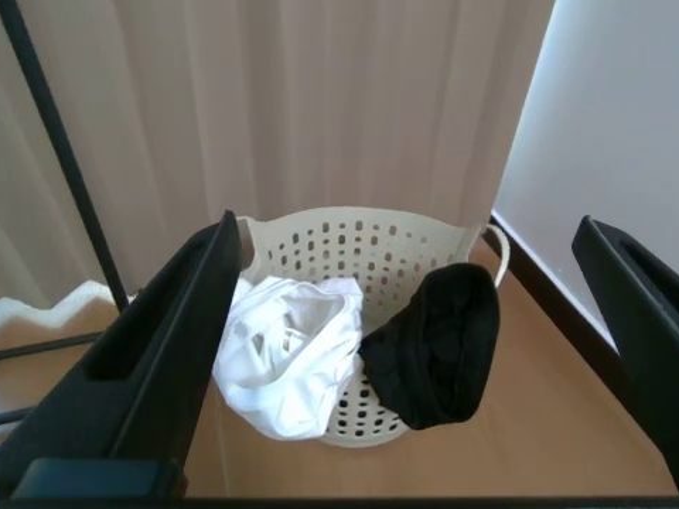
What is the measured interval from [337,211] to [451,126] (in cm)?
39.4

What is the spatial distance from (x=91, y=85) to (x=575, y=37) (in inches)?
37.44

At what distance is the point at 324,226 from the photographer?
3.058 ft

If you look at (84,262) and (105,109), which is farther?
(84,262)

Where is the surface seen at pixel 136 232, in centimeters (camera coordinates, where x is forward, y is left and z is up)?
(105.7, 44.6, 4.8)

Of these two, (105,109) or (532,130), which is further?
(532,130)

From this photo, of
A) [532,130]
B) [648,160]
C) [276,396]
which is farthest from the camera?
[532,130]

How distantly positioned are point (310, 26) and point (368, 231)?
1.319 feet

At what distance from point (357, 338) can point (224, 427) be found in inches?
17.08

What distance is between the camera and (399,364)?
618mm

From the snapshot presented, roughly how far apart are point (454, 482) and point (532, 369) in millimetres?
342

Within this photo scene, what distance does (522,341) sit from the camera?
1.09 m

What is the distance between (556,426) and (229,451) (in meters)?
0.65

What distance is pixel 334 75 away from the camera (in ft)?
3.07

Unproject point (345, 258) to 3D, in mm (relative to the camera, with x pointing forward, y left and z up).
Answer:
(987, -16, -8)

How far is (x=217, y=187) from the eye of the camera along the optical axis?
40.10 inches

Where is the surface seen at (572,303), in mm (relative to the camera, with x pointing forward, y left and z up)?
(1063, -558, -117)

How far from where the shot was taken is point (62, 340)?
3.350 feet

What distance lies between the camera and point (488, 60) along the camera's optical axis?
1.02 m

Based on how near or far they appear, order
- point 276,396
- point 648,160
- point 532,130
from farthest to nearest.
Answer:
point 532,130 > point 648,160 > point 276,396

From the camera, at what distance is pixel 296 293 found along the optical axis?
2.219ft

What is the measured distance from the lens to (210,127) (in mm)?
936

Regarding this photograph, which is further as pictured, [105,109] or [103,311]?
[103,311]
